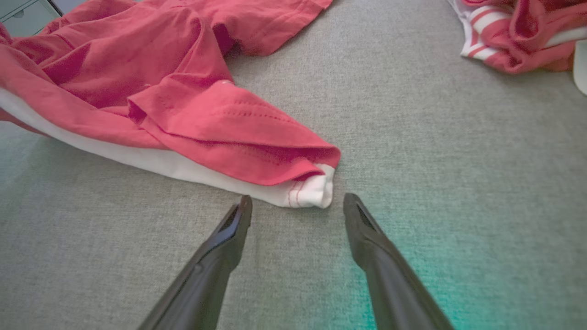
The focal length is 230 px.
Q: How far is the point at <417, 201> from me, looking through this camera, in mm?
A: Around 101 mm.
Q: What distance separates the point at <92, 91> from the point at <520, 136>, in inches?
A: Around 10 in.
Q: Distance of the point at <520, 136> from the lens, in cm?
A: Around 11 cm.
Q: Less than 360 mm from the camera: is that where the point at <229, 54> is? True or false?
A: True.
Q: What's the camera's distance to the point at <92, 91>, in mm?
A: Around 153 mm.
